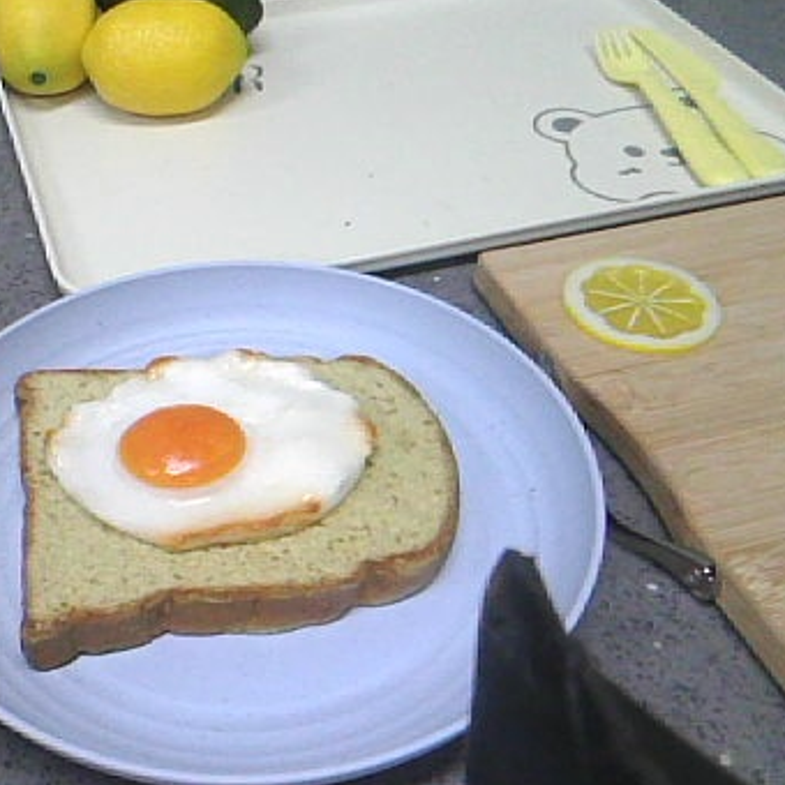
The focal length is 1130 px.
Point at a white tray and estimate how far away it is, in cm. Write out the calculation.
Location: (414, 121)
Opposite edges: (29, 189), (733, 57)
Size in pixels = √((733 - 29)² + (189 - 57)²) = 716 px
Physical size ≈ 37.5 cm
Depth = focal length · physical size / size in pixels = 1130 · 37.5 / 716 = 59.2 cm
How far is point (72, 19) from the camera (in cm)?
57.1
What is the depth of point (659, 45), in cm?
62.8
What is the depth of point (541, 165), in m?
0.548
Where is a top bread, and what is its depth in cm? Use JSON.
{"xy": [105, 589], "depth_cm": 33.6}
